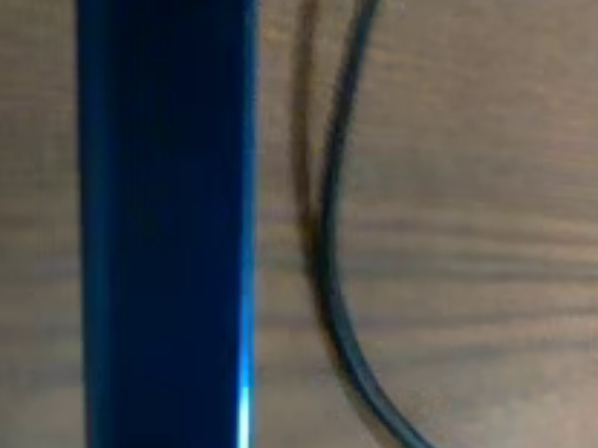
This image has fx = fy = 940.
**Question:** Say whether the spot at (469, 10) is located less than 50 cm from the camera that shot this.
**Answer:** yes

**Question:** Let me know the depth of the spot at (455, 96). I need it in cm.
**Answer:** 24.4 cm

**Question:** What's the spatial distance between the spot at (330, 348) and the spot at (206, 119) (cm)?
**Answer:** 15.4 cm

**Question:** How much distance separates the camera from the spot at (535, 93) (cm)?
**Answer:** 27.3 cm

